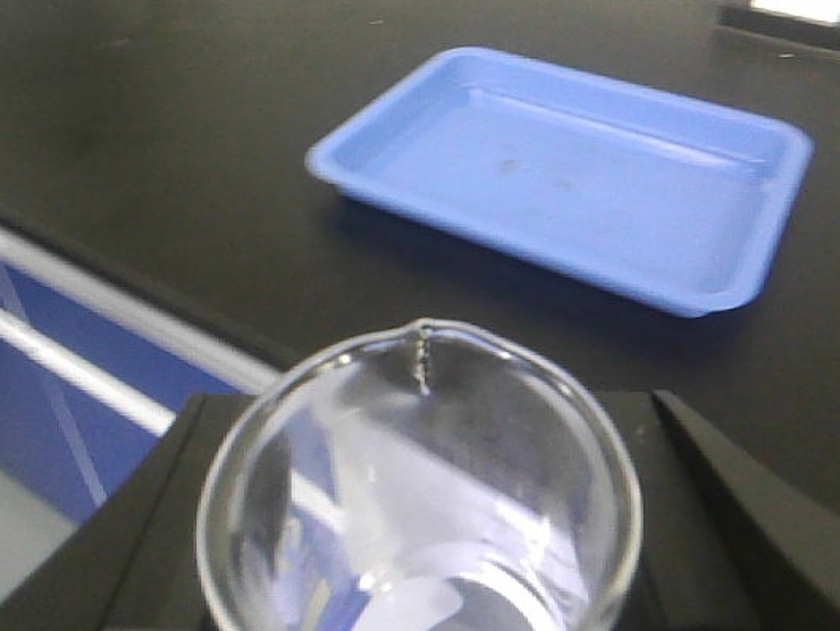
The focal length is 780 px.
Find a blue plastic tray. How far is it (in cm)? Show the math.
Position in the image: (653, 195)
Edges: (384, 93), (779, 236)
Size in pixels = √((779 - 384)² + (236 - 93)²) = 420 px
True size ≈ 33.2 cm
Distance from the camera = focal length · true size / size in pixels = 780 · 33.2 / 420 = 61.7 cm
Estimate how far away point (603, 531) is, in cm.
9.1
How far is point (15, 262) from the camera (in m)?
0.69
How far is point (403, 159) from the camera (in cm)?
64.4
